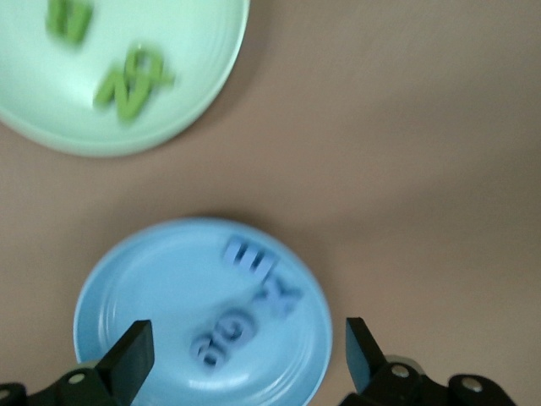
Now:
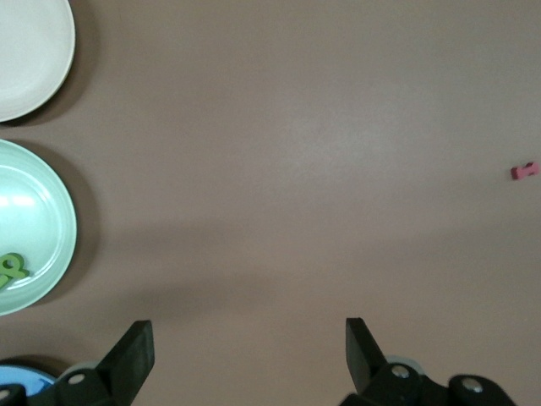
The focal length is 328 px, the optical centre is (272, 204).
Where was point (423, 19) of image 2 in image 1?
out of view
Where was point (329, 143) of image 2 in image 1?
out of view
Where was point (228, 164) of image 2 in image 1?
out of view
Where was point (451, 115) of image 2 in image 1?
out of view
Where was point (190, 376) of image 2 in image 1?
[446, 208]
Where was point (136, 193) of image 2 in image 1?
out of view
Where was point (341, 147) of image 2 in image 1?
out of view
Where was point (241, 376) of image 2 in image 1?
[523, 196]
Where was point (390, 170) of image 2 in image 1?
out of view
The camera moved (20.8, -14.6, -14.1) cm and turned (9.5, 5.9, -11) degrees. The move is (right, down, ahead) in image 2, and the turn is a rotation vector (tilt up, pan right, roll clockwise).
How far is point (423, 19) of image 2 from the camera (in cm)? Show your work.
In image 1: out of view, so can't triangulate
Depth by eye ≈ 41.5 cm
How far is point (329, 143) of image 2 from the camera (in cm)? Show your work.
In image 1: out of view, so can't triangulate
Depth by eye ≈ 41.1 cm
